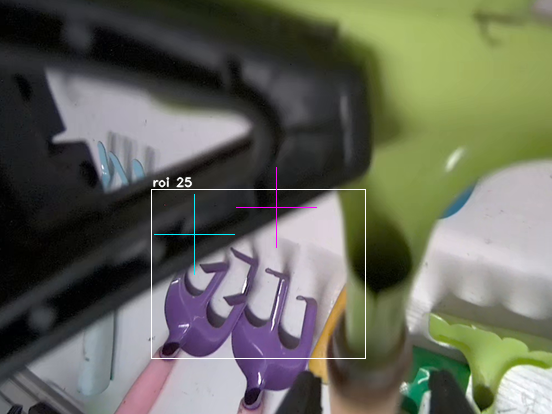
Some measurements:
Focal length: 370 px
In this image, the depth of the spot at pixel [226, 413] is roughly 34.1 centimeters.
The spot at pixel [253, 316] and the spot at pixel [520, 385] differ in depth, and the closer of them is the spot at pixel [520, 385].
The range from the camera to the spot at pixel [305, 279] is 27.9 centimeters.
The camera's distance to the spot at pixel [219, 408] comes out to 34.4 centimeters.
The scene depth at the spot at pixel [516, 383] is 20.1 centimeters.
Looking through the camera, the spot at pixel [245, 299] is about 30.9 centimeters away.
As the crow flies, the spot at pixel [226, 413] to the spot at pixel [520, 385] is 23.5 centimeters.
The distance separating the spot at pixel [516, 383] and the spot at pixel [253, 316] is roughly 19.1 centimeters.
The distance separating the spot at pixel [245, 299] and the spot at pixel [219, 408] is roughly 9.9 centimeters.
